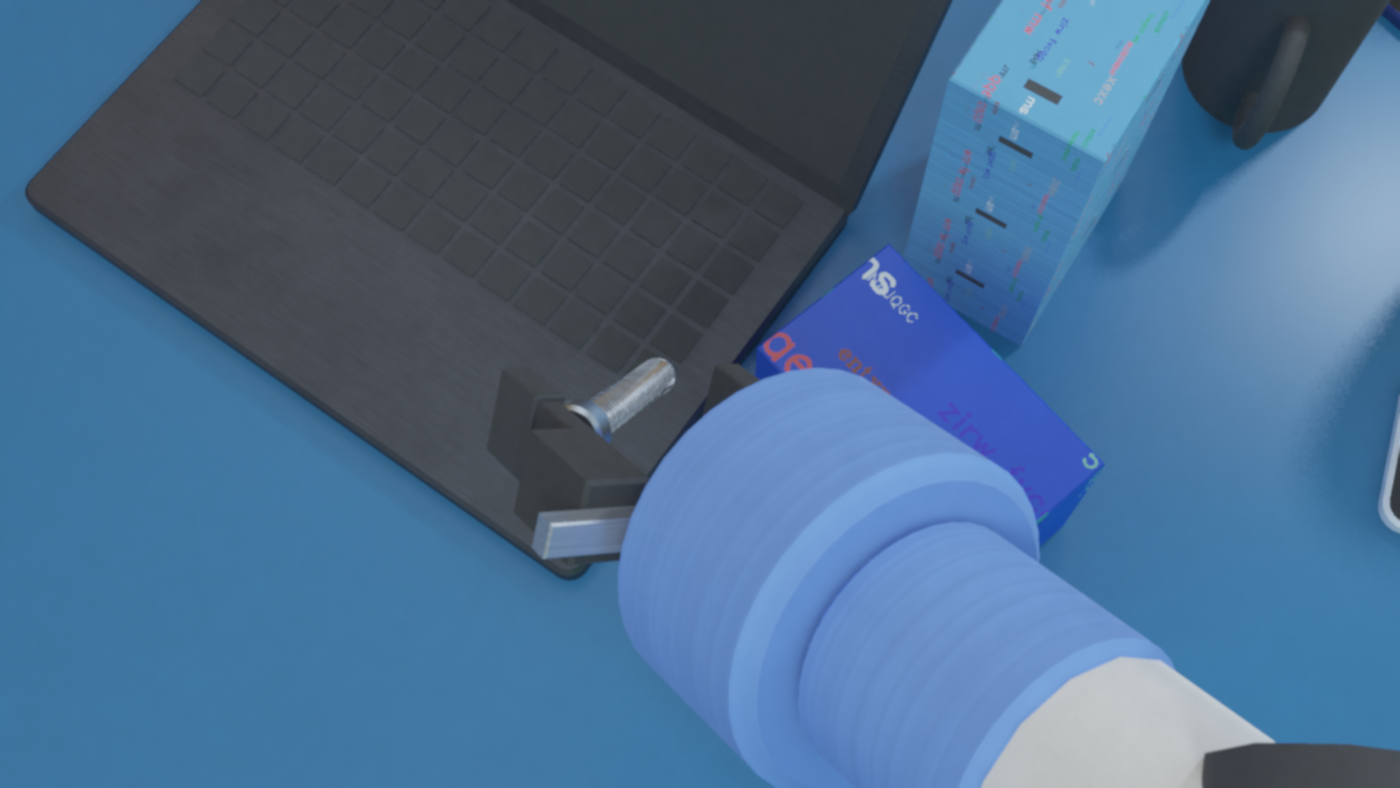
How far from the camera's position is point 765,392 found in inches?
14.07

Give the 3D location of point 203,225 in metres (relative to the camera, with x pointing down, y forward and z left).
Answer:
(-0.072, 0.733, 0.213)

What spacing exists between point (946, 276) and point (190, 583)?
33.3 centimetres

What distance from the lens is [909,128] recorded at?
76.3cm

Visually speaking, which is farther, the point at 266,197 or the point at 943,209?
the point at 266,197

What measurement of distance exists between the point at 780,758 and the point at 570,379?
0.380 meters

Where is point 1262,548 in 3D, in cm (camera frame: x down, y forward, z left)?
(6.3, 69.4, -22.9)

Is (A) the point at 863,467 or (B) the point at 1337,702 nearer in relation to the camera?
(A) the point at 863,467

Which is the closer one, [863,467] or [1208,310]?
[863,467]

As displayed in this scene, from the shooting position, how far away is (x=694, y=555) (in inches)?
13.39

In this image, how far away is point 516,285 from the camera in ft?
2.368

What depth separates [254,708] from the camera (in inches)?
26.44

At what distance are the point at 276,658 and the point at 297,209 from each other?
0.635ft

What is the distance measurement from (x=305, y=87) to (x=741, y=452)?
1.555 ft

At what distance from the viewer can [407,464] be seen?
2.283 ft

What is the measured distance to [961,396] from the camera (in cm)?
63.2

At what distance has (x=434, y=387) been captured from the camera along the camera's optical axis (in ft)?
2.318
